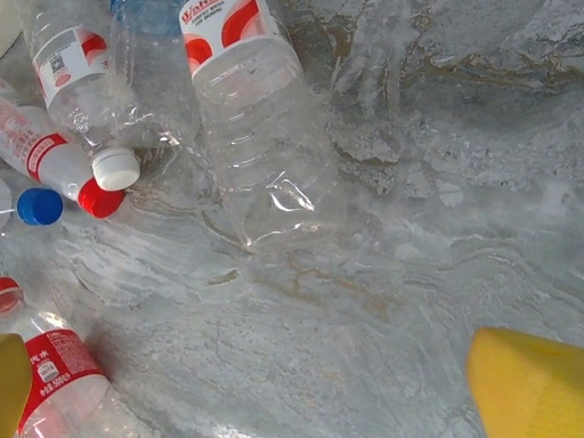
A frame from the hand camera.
If they were matching objects, which would take up more pixels in this wrist-camera shot, the blue cap @ (39, 204) or the bottle @ (277, 178)?
=> the bottle
Suppose a straight sweep across the picture passes the blue cap @ (39, 204) and then the bottle @ (277, 178). Does it end on the right or left side?
=> right
Does the bottle @ (277, 178) fail to be nearer the lens than the blue cap @ (39, 204)?
=> no
A person stands in front of the camera, facing it. Which of their hands, right or left, is farther from the red cap @ (97, 201)?
=> left
After turning this image 90 degrees to the left, is the blue cap @ (39, 204) in the bottom or top half?
=> bottom
